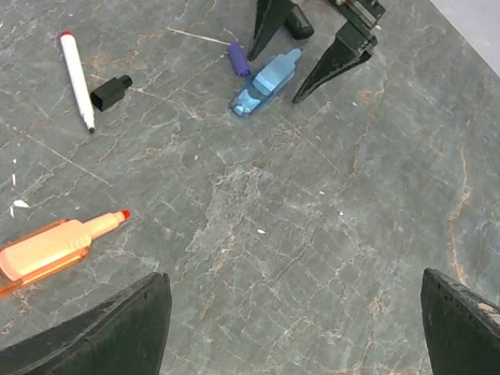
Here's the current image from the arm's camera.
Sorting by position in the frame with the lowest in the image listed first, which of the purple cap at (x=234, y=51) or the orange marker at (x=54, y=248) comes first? the orange marker
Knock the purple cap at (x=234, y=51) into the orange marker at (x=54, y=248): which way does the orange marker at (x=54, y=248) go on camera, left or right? left
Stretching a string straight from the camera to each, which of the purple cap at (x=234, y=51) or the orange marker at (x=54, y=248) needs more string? the purple cap
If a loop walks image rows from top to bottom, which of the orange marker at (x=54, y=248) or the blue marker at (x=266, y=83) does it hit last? the orange marker
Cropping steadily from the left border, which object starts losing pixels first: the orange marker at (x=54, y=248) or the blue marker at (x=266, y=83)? the orange marker
